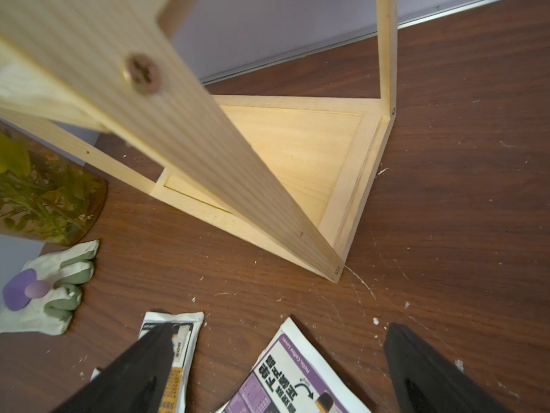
Prompt: Please compute the straight-line distance between point (212, 63) and point (451, 60). Use millimetres. Digits only.
Response: 377

Prompt: Please compute the straight-line distance between point (304, 130) and point (82, 384). Use millimetres. Digits only.
Response: 426

Prompt: Please compute the straight-line distance between point (358, 148) and point (45, 75). Use millimetres. Digits only.
Response: 244

Prompt: Compute the depth of point (82, 384) in camera coordinates. Use millimetres. Digits only.
Response: 297

Prompt: Depth-wise, how much farther is point (212, 63) than point (304, 130)? Use millimetres. Digits only.
Response: 148

